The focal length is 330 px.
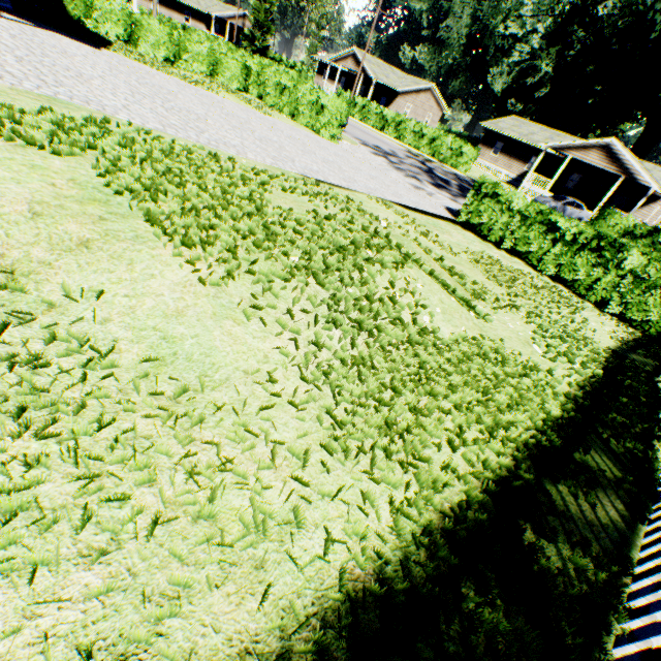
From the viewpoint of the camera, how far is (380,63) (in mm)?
44781

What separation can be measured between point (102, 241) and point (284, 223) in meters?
1.94

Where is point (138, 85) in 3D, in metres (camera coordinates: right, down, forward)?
(-5.16, -6.60, 8.90)

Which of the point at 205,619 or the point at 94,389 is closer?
the point at 205,619

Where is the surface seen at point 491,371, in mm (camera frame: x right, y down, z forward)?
(1772, 450, 3646)

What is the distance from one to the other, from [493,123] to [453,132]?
108ft

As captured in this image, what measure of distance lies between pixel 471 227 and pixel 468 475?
48.8 ft

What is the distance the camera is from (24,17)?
10156 millimetres

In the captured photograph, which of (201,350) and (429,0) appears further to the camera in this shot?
(429,0)

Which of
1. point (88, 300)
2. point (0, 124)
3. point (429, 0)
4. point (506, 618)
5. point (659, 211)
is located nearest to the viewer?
point (506, 618)

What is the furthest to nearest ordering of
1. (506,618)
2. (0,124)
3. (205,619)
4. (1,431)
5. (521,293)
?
(521,293) > (0,124) > (506,618) > (1,431) > (205,619)

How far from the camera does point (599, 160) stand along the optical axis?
99.2 feet

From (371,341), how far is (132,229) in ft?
6.94

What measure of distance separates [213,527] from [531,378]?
3.81 metres

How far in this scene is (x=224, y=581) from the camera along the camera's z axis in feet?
4.60

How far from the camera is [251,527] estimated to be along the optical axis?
1569 mm

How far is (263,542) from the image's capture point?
1570 mm

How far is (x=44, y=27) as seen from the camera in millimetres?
10312

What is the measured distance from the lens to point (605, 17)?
39.8 meters

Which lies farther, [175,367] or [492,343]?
[492,343]

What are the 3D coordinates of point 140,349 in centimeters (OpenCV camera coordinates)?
(-121, 12, 211)

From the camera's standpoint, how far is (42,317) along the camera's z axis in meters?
2.04

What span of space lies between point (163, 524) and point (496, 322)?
5184 mm
